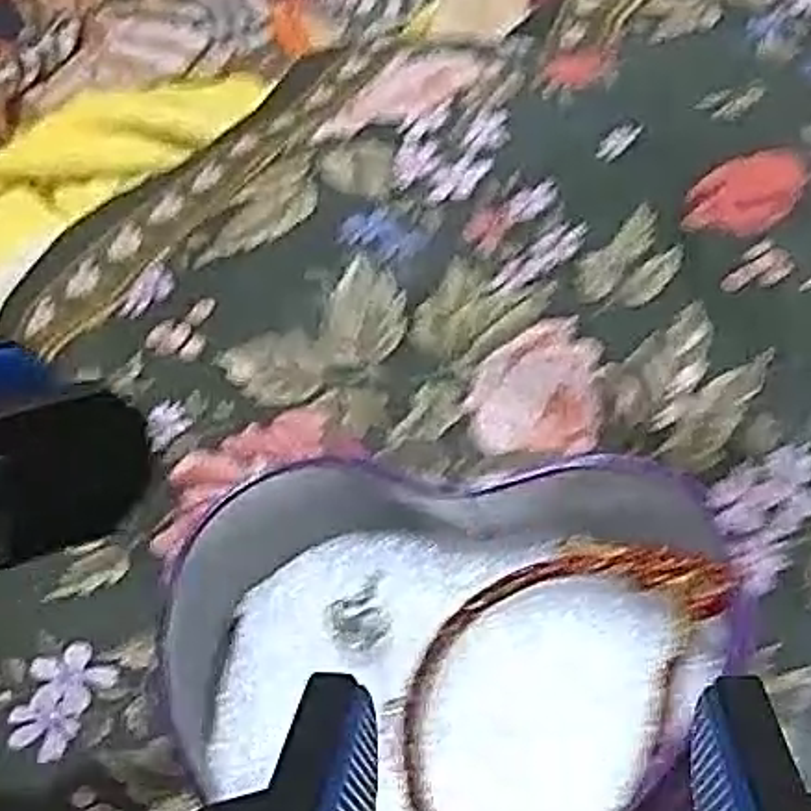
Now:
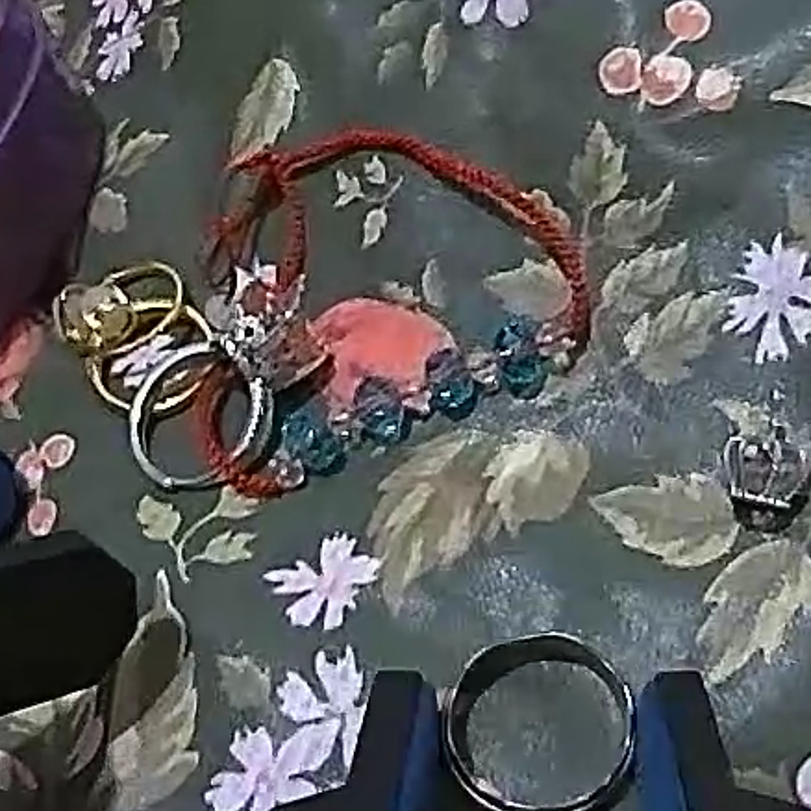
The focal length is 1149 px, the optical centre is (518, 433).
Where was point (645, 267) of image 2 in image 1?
out of view
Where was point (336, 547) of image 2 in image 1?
out of view
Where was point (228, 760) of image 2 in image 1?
out of view
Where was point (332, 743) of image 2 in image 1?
out of view
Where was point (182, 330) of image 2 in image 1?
out of view
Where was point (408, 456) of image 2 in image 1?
out of view
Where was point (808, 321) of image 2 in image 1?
out of view
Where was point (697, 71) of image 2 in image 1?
out of view
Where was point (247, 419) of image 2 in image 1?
out of view
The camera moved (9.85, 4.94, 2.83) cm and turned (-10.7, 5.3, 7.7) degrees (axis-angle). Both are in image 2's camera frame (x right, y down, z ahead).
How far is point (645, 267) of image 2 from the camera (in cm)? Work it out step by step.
Same point in image 1: out of view, so can't triangulate
Estimated depth ≈ 14.9 cm
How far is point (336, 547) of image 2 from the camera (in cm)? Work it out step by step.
Same point in image 1: out of view, so can't triangulate
Estimated depth ≈ 14.2 cm
